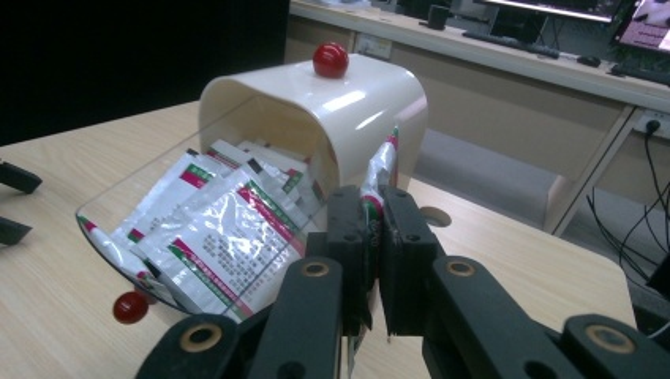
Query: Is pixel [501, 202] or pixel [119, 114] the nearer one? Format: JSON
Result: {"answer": "pixel [119, 114]"}
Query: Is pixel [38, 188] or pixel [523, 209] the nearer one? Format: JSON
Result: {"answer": "pixel [38, 188]"}
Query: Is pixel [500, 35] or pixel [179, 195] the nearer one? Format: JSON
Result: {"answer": "pixel [179, 195]"}
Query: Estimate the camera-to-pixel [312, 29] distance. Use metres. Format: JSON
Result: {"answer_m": 1.71}
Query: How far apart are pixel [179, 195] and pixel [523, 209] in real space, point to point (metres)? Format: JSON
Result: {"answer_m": 1.90}
